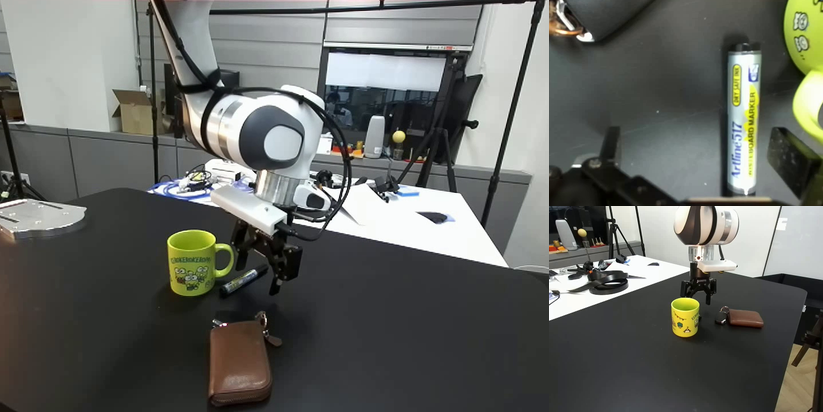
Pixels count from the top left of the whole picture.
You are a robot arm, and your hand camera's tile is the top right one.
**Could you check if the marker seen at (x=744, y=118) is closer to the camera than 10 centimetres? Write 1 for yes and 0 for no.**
0

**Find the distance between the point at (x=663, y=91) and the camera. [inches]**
It's 6.9 inches away.

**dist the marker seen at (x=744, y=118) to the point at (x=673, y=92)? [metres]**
They're about 0.045 metres apart.

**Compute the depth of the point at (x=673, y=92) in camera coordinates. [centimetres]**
About 17.8 centimetres from the camera.

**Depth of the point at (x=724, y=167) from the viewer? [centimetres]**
Depth: 19.6 centimetres.

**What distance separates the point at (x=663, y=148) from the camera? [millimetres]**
Depth: 183 millimetres.

